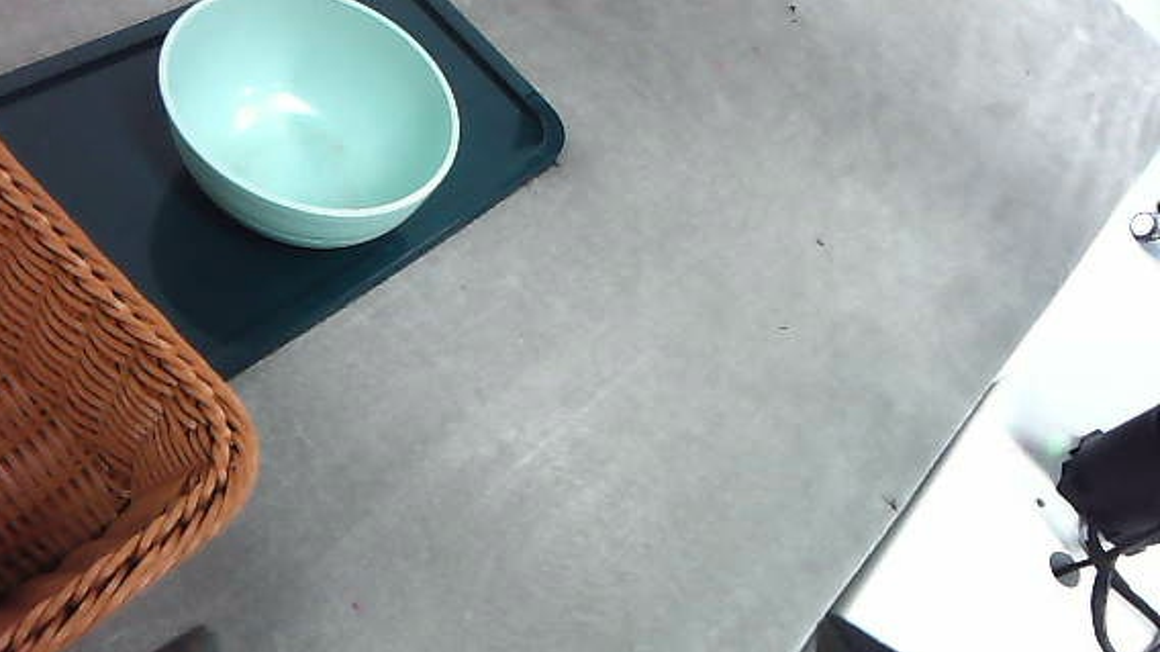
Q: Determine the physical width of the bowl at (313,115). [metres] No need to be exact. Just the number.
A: 0.12
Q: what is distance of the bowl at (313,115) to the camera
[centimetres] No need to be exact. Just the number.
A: 44
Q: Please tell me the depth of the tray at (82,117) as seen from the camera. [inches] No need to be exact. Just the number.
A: 16
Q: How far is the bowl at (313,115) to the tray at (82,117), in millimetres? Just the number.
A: 100
